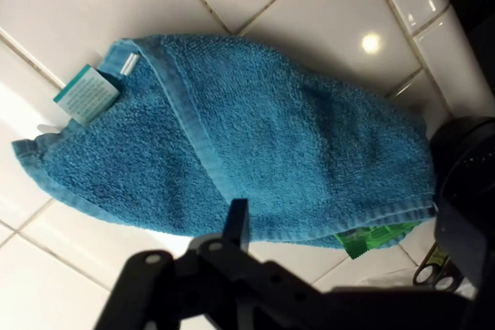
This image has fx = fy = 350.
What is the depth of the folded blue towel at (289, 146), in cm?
23.4
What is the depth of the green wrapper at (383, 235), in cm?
27.9
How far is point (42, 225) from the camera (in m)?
0.274
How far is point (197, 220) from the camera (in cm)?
27.2
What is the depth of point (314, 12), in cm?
24.6
